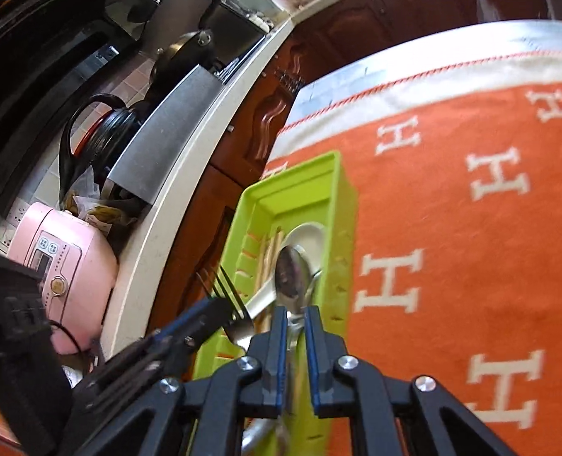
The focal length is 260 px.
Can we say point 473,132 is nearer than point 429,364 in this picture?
No

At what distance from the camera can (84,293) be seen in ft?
0.93

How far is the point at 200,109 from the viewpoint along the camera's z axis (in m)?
0.46

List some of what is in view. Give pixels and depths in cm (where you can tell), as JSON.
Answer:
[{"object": "metal spoon", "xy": [291, 273], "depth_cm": 19.1}, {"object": "fork", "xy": [232, 297]}]

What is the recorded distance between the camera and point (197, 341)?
0.428 ft

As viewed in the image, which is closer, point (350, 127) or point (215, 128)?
point (350, 127)

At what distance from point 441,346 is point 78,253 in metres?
0.43

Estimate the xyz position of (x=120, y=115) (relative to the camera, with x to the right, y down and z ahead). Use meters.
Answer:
(-0.371, -0.264, 0.456)

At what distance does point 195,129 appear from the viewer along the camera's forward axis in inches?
17.60

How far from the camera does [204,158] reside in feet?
1.26

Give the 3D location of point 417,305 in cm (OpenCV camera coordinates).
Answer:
(8.7, 4.9, 13.9)

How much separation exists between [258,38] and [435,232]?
3.270 feet

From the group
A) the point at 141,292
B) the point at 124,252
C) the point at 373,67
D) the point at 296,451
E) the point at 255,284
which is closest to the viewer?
the point at 296,451

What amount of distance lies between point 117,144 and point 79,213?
16.9cm

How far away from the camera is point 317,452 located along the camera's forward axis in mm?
114

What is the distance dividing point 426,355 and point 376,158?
180mm

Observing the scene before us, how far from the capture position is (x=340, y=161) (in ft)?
0.63

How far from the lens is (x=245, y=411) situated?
6.2 centimetres
